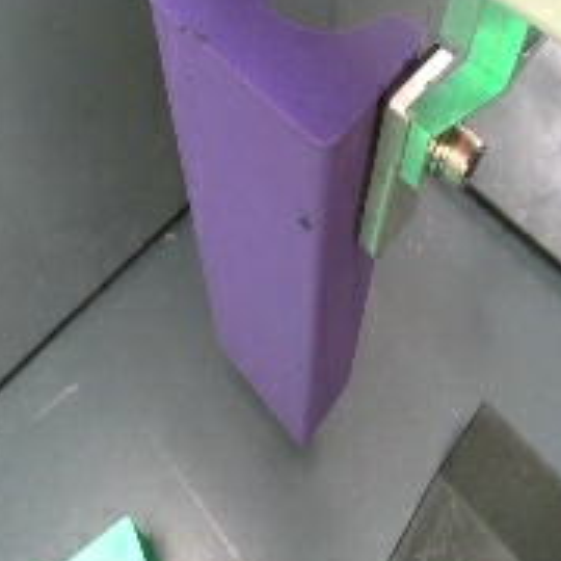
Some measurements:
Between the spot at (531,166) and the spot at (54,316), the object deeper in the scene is the spot at (531,166).
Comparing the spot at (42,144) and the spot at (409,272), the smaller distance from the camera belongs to the spot at (42,144).
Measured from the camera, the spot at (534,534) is 26.0 centimetres away.
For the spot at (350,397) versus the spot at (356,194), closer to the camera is the spot at (356,194).
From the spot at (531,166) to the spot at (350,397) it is 17.8 centimetres.
